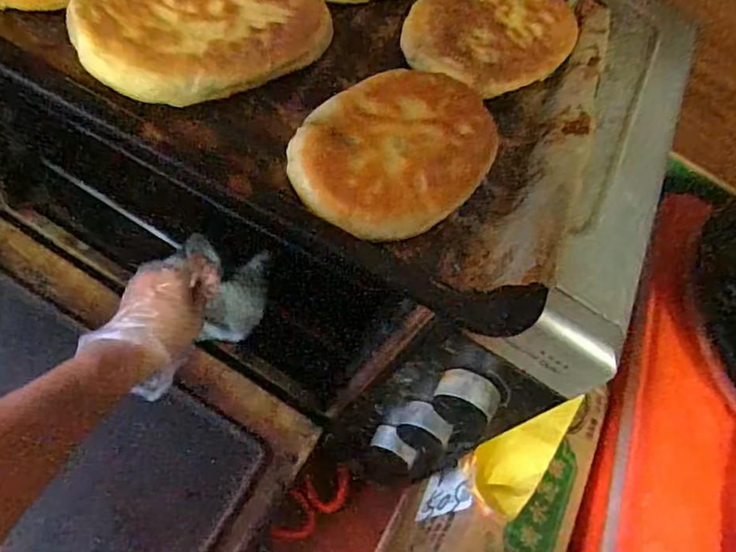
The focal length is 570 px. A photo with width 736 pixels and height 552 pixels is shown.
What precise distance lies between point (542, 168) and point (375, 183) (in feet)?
0.343

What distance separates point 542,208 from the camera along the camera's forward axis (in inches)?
11.94

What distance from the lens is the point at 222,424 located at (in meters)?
0.554

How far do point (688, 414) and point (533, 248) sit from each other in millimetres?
300

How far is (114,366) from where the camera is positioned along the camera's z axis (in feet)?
1.364

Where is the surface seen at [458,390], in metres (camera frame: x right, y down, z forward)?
(0.056, 0.072, 0.362)

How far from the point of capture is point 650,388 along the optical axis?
1.640ft

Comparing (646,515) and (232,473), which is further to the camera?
(232,473)

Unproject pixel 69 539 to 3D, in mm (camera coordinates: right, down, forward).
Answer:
(-267, 236, 492)

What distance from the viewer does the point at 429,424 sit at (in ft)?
1.352

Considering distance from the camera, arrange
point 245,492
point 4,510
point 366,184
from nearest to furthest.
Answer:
point 366,184
point 4,510
point 245,492

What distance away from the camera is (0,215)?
0.579m

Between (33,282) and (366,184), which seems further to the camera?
(33,282)

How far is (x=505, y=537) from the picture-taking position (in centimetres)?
43.3

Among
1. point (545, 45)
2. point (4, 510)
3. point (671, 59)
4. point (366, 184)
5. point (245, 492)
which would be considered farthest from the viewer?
point (245, 492)

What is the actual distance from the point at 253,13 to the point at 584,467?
0.424 meters

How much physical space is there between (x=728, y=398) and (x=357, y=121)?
1.344 ft

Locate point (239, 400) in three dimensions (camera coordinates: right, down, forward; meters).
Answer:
(-0.129, 0.124, 0.562)

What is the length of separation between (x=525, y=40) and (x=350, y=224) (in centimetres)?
21.4

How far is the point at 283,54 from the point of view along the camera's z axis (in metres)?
0.309

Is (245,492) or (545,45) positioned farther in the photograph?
(245,492)

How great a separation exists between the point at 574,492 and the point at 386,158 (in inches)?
13.05

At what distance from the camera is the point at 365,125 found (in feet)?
0.981
